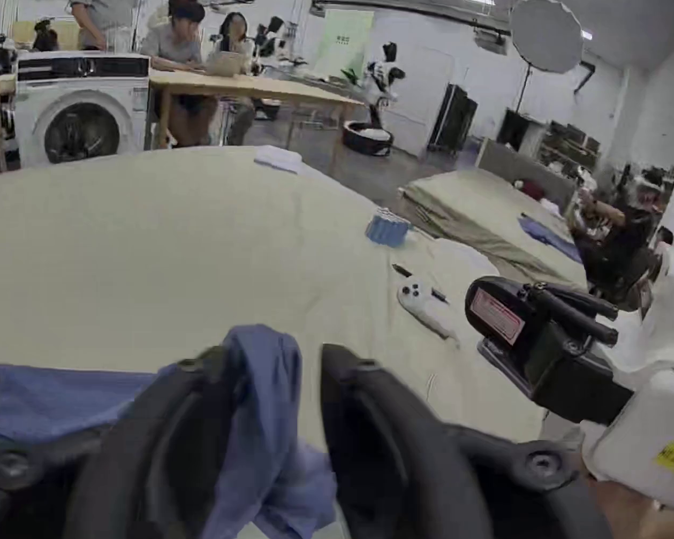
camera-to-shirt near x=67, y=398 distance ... 21.3 cm
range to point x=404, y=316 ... 54.0 cm
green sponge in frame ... no
